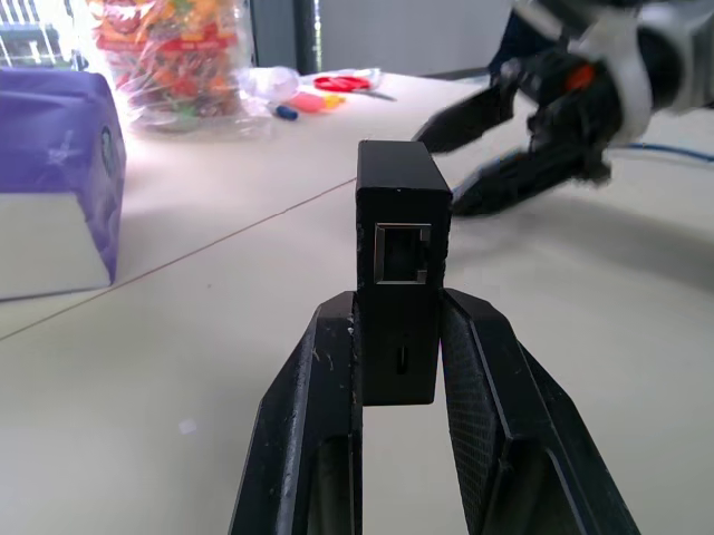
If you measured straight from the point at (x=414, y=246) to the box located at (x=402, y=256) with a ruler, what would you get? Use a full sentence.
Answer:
The point at (x=414, y=246) and the box located at (x=402, y=256) are 0.3 centimeters apart.
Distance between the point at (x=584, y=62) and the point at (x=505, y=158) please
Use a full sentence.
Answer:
The straight-line distance between the point at (x=584, y=62) and the point at (x=505, y=158) is 6.0 centimeters.
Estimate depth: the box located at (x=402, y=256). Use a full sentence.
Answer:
The box located at (x=402, y=256) has a depth from the camera of 9.2 centimeters.
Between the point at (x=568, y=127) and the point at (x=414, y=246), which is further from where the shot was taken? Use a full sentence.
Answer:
Given the point at (x=414, y=246) and the point at (x=568, y=127), the farther one from the lens is the point at (x=568, y=127).
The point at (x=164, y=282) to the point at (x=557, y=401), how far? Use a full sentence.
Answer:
Going straight from the point at (x=164, y=282) to the point at (x=557, y=401) covers 20.7 centimeters.
